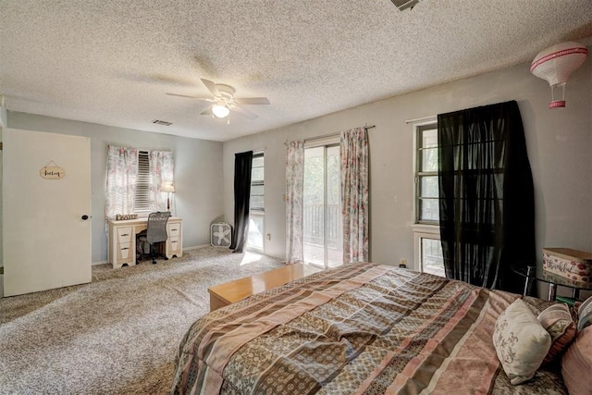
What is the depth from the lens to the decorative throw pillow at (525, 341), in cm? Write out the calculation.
Opposite edges: (498, 316), (537, 369)
Actual size parallel to the image plane ≈ 25.0 cm
Size in the image = √((537 - 498)² + (369 - 316)²) = 66 px
Focal length ≈ 260 px
Distance from the camera = focal length · actual size / size in the image = 260 · 25.0 / 66 = 98.5 cm
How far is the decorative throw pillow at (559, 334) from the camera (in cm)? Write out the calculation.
Opposite edges: (552, 304), (559, 355)
Actual size parallel to the image plane ≈ 20.4 cm
Size in the image = √((559 - 552)² + (355 - 304)²) = 51 px
Distance from the camera = focal length · actual size / size in the image = 260 · 20.4 / 51 = 104.0 cm
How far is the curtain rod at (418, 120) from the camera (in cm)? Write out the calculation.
Opposite edges: (404, 122), (436, 117)
Actual size parallel to the image plane ≈ 38.3 cm
Size in the image = √((436 - 404)² + (122 - 117)²) = 32 px
Distance from the camera = focal length · actual size / size in the image = 260 · 38.3 / 32 = 311.2 cm
